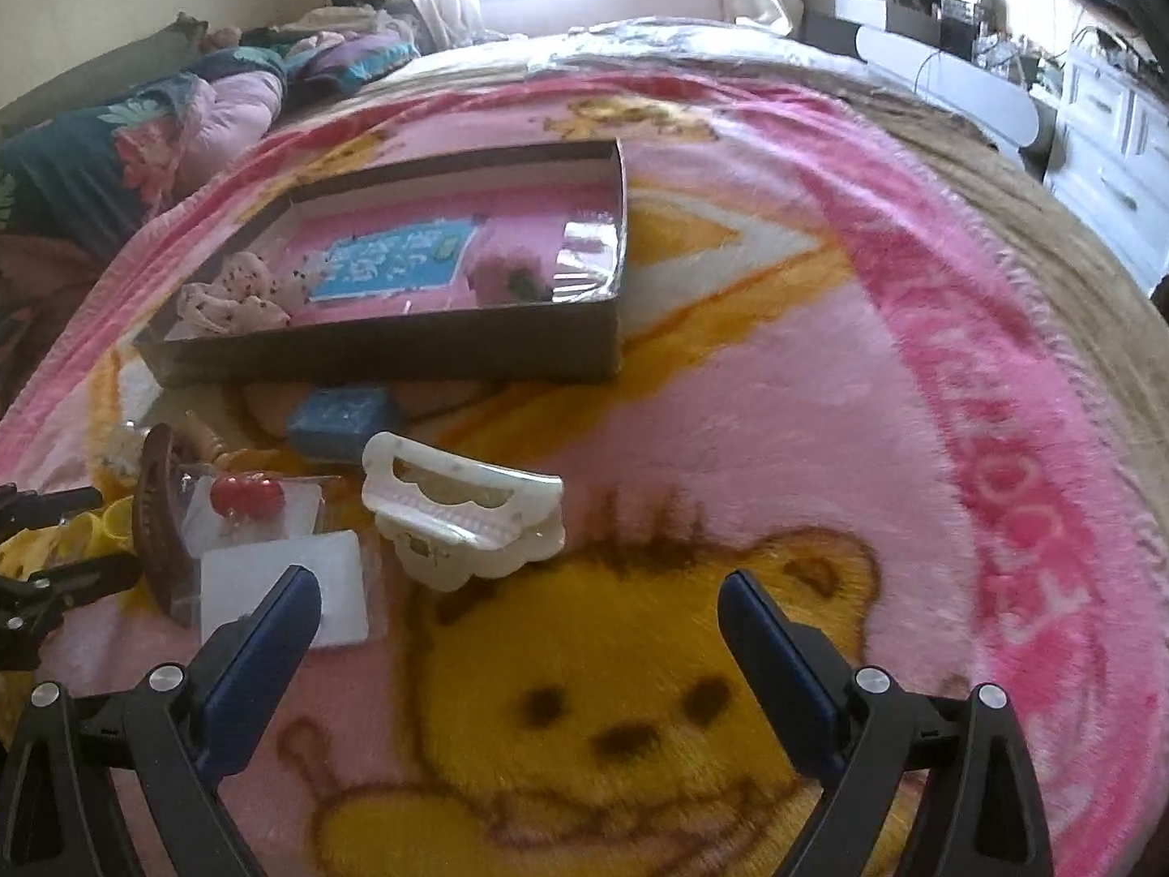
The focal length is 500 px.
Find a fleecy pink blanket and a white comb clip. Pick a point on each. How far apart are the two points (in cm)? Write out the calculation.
Fleecy pink blanket: at (849, 381), depth ≈ 18.5 cm
White comb clip: at (457, 520), depth ≈ 15.2 cm
Difference across the image ≈ 17.3 cm
Depth difference = 18.5 − 15.2 = 3.3 cm
Distance = √(difference across the image² + depth difference²) = √(17.3² + 3.3²) = 17.6 cm
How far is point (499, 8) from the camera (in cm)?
193.5
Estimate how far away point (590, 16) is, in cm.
193.0
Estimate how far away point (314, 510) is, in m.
0.17
